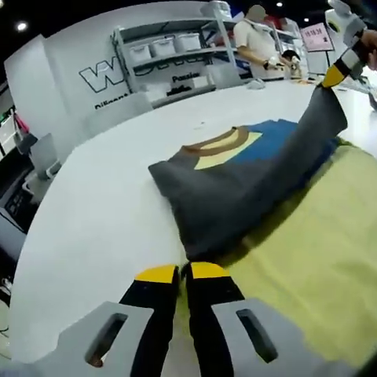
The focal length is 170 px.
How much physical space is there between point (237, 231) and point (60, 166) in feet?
6.285

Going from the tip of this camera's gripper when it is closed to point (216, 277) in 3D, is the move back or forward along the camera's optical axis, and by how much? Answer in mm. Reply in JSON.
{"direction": "back", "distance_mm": 40}

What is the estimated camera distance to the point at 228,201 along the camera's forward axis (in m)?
0.146

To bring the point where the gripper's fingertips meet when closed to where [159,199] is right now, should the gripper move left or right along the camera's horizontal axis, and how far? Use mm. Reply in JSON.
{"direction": "left", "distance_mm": 23}

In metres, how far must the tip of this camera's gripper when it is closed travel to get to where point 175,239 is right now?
0.025

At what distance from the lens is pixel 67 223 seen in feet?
0.679

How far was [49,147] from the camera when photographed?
1345 millimetres

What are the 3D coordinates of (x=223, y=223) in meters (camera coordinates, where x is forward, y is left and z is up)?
(0.132, -0.029, -0.028)

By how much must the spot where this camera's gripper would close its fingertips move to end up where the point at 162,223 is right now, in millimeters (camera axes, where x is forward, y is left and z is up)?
(44, 14, 13)

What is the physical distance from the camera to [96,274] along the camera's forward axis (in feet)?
0.426

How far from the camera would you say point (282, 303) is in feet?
0.255

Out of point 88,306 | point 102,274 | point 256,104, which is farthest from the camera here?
point 256,104

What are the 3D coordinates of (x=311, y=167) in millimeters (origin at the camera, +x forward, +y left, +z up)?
(156, -146, 24)

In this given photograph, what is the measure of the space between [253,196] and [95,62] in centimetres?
270.8

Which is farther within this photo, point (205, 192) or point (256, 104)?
point (256, 104)

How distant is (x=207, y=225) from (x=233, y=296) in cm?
7.0

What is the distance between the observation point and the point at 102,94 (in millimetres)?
1896

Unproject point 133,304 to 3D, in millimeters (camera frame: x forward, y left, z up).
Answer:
(59, 24, -53)

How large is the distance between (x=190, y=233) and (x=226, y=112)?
1.376ft

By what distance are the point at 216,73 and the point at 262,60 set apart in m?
0.929

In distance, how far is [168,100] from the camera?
5.898ft

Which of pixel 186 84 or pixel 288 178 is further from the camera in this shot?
pixel 186 84

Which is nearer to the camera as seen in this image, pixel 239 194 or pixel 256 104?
pixel 239 194

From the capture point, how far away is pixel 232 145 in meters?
0.257

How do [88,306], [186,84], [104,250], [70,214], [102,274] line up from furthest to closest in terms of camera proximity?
[186,84]
[70,214]
[104,250]
[102,274]
[88,306]

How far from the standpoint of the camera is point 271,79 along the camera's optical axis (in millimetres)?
1158

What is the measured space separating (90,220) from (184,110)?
553 mm
